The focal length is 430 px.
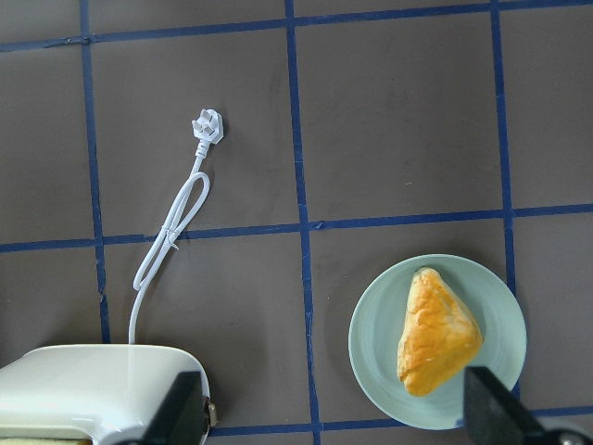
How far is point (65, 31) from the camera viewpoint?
0.51m

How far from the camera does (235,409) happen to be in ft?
1.69

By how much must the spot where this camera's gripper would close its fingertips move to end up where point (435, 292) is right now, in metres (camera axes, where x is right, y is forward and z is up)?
(0.136, 0.305, -0.018)

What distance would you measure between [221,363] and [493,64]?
472mm

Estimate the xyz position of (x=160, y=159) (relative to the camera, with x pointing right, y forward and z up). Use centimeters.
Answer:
(-16.2, 50.9, 7.4)

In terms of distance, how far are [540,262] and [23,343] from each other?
2.045 ft

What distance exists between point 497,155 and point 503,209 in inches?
2.51

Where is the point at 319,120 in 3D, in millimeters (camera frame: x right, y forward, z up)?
(24, 502, 119)

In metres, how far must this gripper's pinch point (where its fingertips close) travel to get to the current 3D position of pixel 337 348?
0.36

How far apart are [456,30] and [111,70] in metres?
0.40

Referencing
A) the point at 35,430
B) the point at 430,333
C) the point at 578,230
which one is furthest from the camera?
the point at 578,230

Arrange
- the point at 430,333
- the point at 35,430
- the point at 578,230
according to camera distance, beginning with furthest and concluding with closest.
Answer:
the point at 578,230, the point at 430,333, the point at 35,430

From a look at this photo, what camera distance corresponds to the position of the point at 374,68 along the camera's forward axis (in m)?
0.50

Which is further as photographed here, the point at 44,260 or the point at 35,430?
the point at 44,260

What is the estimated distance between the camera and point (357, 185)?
0.50 meters

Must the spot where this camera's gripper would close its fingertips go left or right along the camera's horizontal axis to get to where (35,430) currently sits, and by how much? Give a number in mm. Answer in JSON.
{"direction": "left", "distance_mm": 231}

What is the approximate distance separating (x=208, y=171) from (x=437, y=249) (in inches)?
11.14

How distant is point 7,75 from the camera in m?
0.51

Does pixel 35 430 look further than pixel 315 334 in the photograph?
No

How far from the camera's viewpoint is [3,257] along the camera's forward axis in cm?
51.8

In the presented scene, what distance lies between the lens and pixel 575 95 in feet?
1.62

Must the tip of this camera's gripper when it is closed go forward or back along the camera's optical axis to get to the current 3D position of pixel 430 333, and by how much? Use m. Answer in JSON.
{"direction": "forward", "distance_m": 0.298}

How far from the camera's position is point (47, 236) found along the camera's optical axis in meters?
0.52

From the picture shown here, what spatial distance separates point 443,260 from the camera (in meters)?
0.48

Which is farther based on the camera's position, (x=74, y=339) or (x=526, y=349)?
(x=74, y=339)

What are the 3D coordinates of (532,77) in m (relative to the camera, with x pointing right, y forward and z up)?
(0.269, 0.494, 0.167)

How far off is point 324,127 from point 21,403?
1.311 feet
